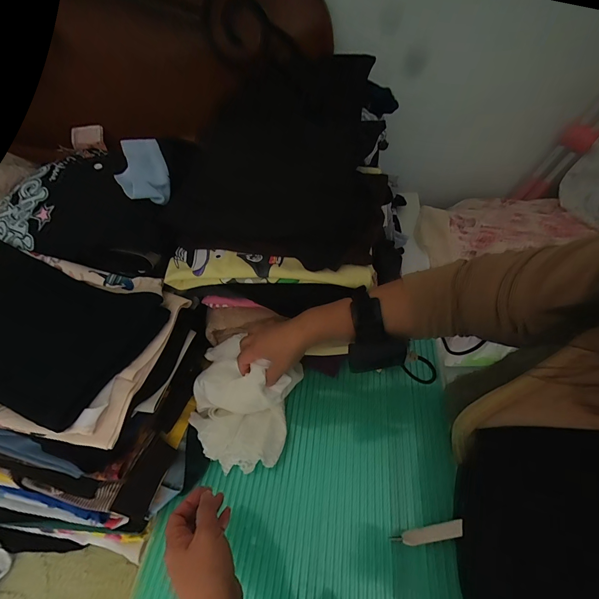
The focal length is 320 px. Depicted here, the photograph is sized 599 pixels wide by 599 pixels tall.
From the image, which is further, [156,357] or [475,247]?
[475,247]

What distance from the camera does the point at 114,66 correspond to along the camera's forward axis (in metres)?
0.609

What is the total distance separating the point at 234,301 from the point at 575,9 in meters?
0.619

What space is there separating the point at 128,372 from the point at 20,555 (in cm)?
36.7

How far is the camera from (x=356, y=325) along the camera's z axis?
0.401 m

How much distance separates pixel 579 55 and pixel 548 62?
100 millimetres

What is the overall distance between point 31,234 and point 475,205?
3.157 ft

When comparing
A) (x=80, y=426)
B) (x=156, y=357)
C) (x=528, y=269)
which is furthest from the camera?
(x=156, y=357)

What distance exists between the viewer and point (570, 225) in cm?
71.5

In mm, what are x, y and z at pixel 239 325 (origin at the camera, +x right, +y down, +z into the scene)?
(-104, 45, 549)

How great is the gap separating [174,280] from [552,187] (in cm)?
95.6

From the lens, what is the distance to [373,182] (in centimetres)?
51.7

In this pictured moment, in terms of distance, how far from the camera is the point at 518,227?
710 millimetres

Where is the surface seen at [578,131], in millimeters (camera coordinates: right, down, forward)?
(639, -384, 730)

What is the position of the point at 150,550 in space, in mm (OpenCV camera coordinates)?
(-210, 354, 448)

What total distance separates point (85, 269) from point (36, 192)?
0.153 metres

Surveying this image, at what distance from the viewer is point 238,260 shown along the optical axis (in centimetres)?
47.9

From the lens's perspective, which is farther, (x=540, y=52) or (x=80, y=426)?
(x=540, y=52)

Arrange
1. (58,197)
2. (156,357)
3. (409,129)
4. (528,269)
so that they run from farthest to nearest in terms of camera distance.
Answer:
(409,129) > (58,197) > (156,357) > (528,269)

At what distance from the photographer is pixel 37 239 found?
19.30 inches

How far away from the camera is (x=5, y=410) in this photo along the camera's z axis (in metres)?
0.384

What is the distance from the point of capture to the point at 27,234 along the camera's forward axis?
1.616 feet

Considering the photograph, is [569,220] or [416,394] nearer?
[416,394]
